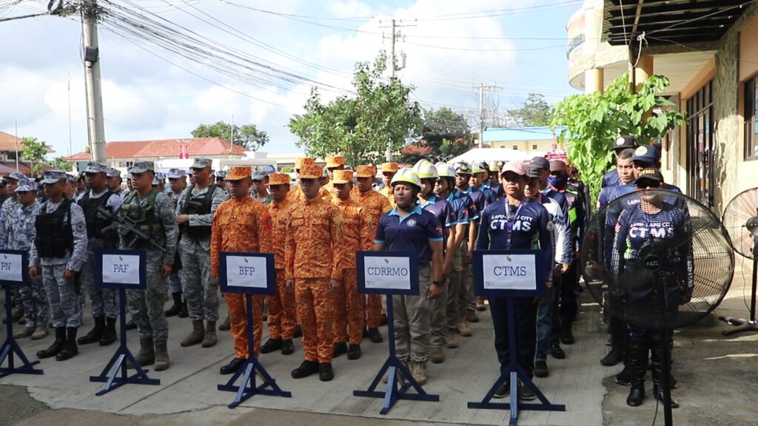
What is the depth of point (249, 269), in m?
5.477
